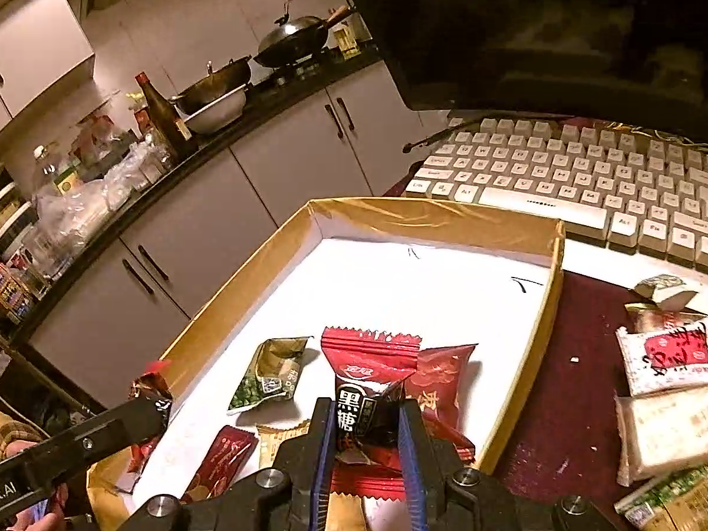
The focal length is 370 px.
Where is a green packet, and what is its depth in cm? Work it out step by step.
Position in the image: (269, 376)
Edge pixels: (249, 365), (295, 389)
Size in pixels = √((295 − 249)² + (389 − 365)²) = 52 px
Real size ≈ 3.4 cm
Distance from the camera = focal length × real size / size in pixels = 370 × 3.4 / 52 = 24.2 cm
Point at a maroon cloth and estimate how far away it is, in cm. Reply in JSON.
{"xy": [561, 441], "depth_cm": 15.7}
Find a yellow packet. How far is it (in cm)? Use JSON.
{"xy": [349, 529], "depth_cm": 14.5}
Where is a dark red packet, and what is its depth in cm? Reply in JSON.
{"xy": [443, 376], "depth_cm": 17.4}
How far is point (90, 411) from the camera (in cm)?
82.4
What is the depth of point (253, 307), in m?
0.308
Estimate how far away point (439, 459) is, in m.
0.086
